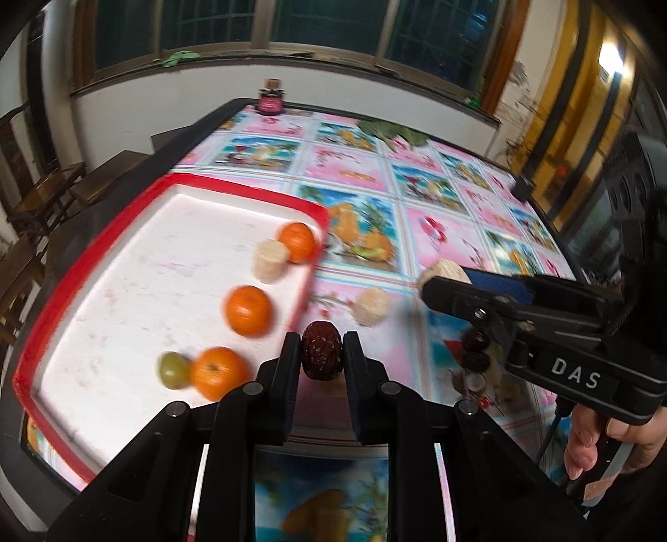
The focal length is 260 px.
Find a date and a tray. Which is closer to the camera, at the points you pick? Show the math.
Date: at (321, 349), depth ≈ 11.4 cm
Tray: at (234, 193), depth ≈ 26.4 cm
Depths: 11.4 < 26.4
Closer to the camera: date
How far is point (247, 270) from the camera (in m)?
0.220
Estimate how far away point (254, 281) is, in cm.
21.4
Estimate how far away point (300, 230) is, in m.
0.220
